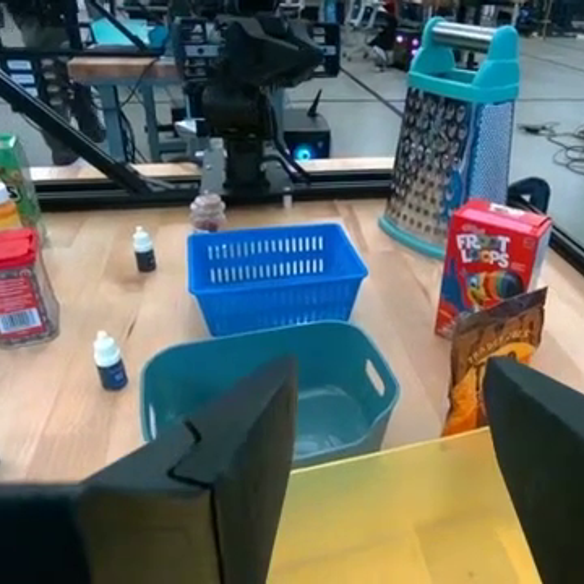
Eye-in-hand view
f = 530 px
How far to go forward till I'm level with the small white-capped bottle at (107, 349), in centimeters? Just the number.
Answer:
25.5
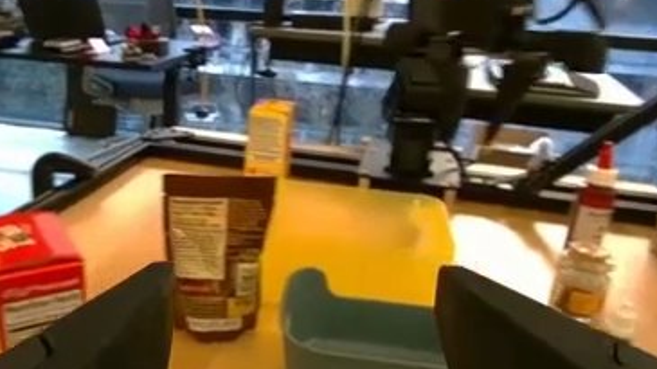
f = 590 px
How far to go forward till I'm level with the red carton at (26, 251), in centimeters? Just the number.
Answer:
15.7
